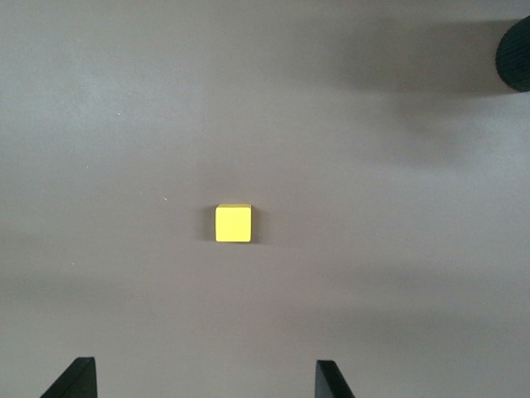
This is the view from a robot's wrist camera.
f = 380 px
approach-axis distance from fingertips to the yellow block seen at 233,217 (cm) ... 37.3
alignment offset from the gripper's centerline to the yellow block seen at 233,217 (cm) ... right 1.3, up 3.9
